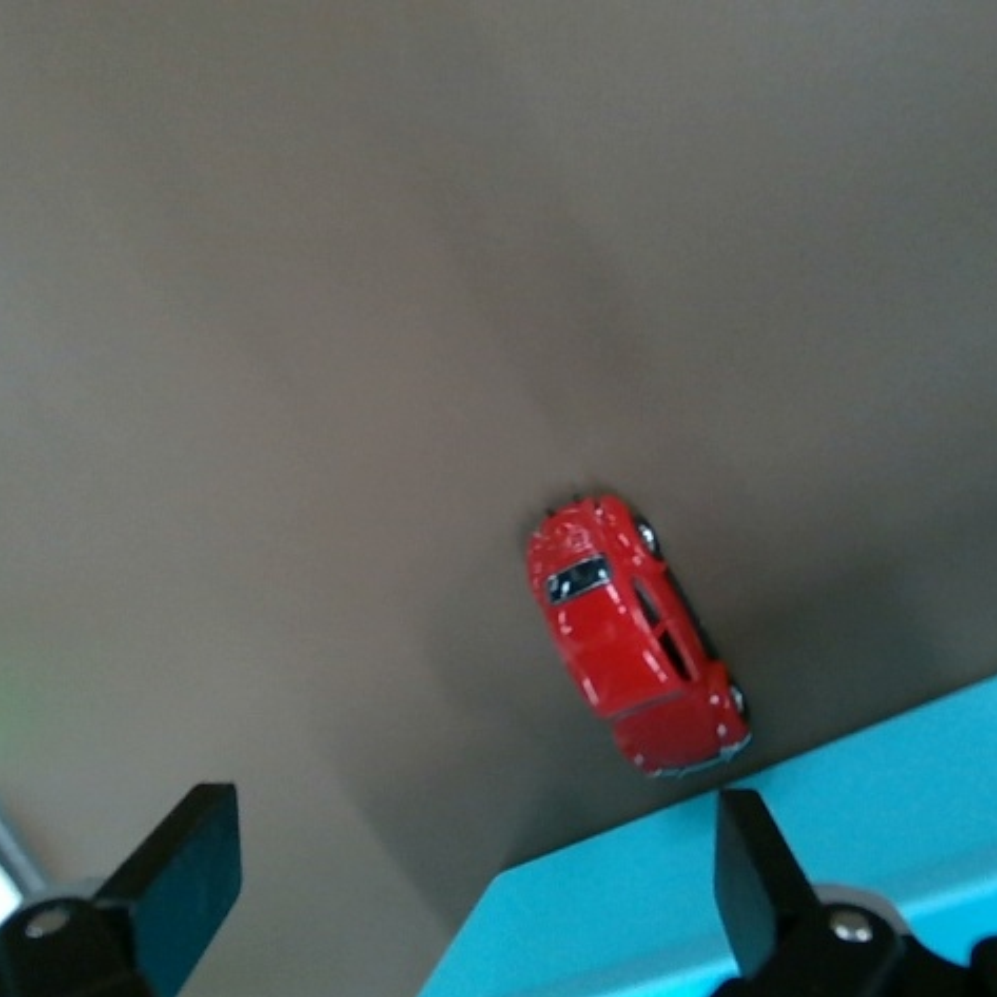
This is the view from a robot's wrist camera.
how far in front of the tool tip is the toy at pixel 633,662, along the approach Around 0.091 metres to go.
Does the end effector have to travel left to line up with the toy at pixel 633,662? No.
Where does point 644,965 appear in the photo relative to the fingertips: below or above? In the photo, point 644,965 is below the fingertips.
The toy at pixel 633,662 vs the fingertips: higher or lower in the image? The toy at pixel 633,662 is higher in the image.
